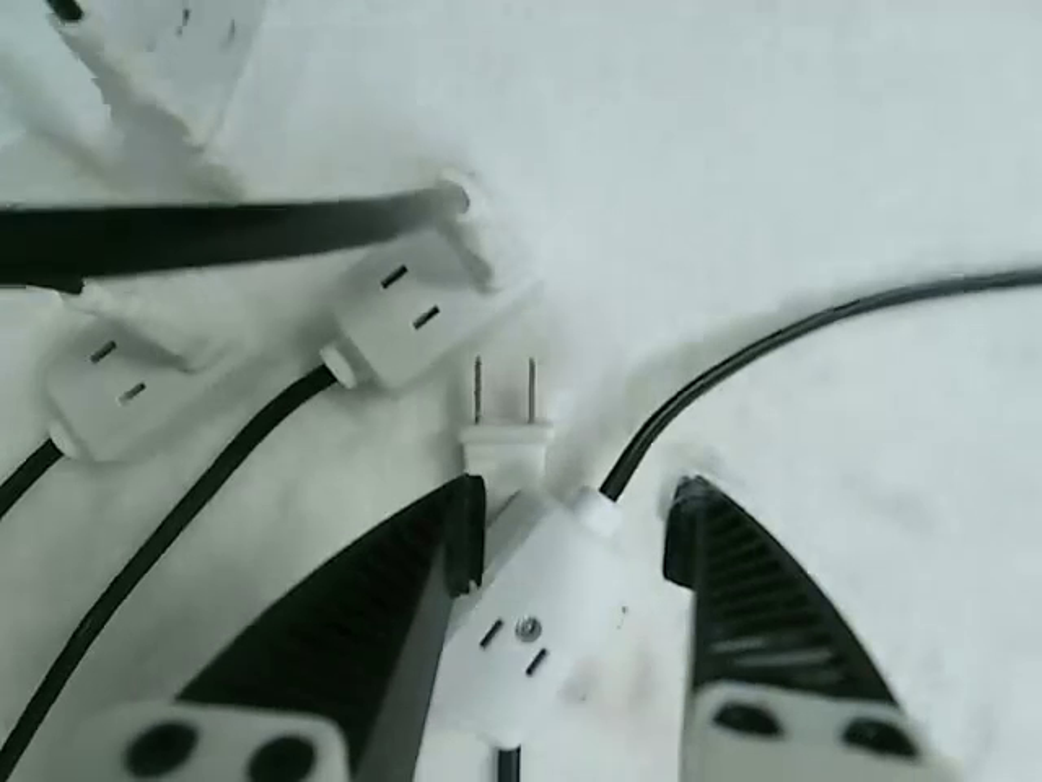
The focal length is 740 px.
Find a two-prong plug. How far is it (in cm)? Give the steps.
Pixel: (505, 455)
Endpoints: (459, 436), (551, 439)
Size in the image = √((551 − 459)² + (439 − 436)²) = 92 px
Physical size ≈ 2.2 cm
Distance from the camera = focal length × physical size / size in the image = 740 × 2.2 / 92 = 17.7 cm
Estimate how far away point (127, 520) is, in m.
0.190
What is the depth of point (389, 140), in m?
0.191
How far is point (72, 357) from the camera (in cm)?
17.0
